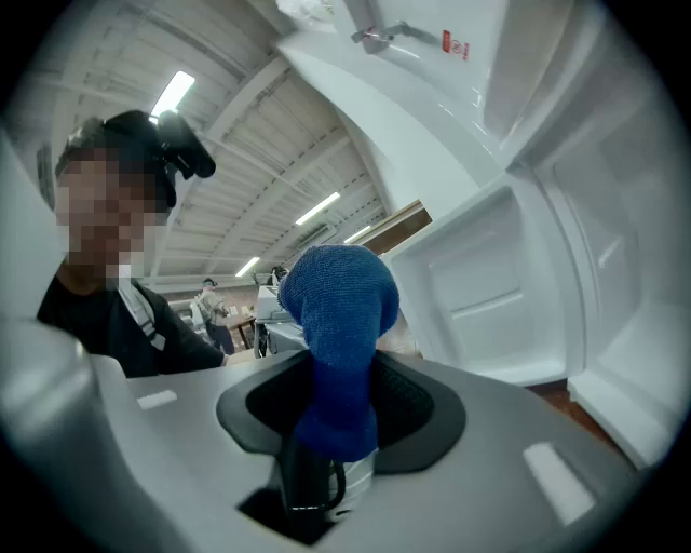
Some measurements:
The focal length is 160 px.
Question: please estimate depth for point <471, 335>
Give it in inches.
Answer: 9.4 inches.

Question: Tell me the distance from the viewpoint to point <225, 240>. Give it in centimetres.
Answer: 314.4 centimetres.

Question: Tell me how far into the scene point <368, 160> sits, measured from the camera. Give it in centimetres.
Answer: 254.0 centimetres.

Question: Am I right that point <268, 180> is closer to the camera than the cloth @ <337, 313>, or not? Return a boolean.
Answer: False

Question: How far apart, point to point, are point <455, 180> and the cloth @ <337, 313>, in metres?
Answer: 0.479 metres.

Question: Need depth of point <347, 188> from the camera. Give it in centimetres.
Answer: 361.9 centimetres.

